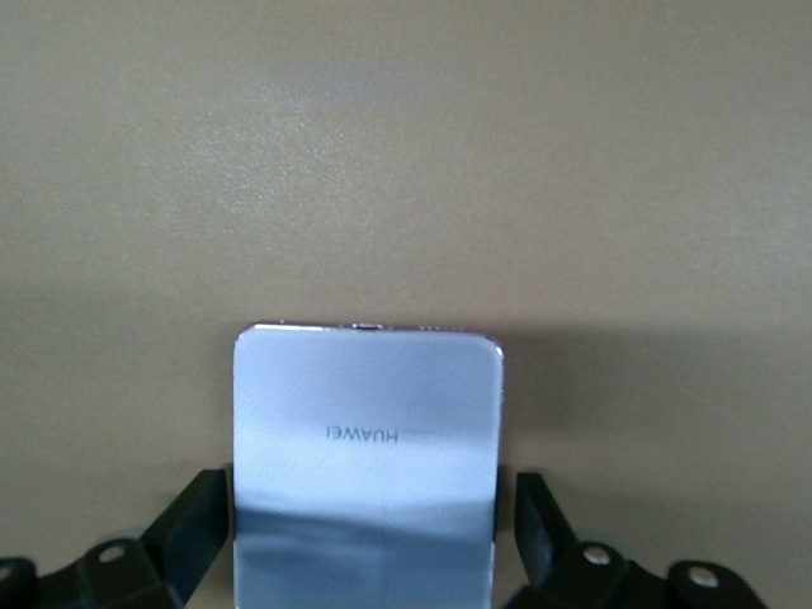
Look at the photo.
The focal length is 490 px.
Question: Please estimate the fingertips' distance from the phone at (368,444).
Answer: 3.6 centimetres

